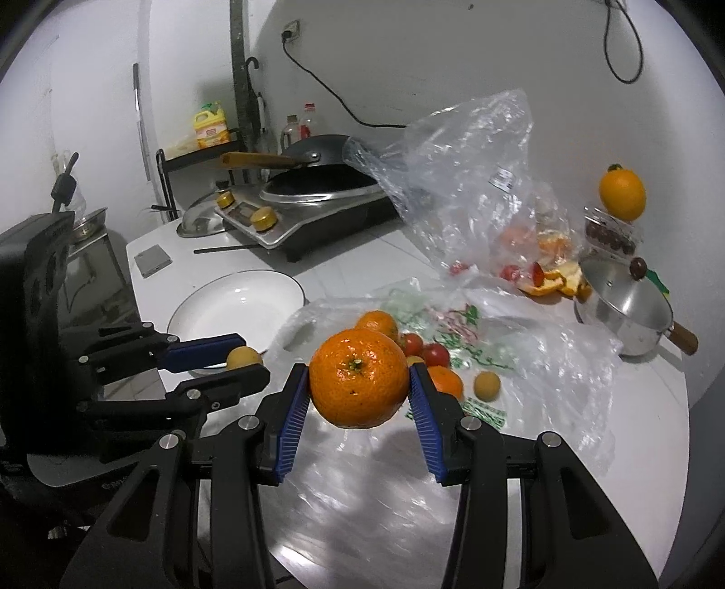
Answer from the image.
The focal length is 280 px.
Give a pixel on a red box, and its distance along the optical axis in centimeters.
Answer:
I can't spot any red box.
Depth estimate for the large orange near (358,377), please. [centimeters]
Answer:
10.0 centimetres
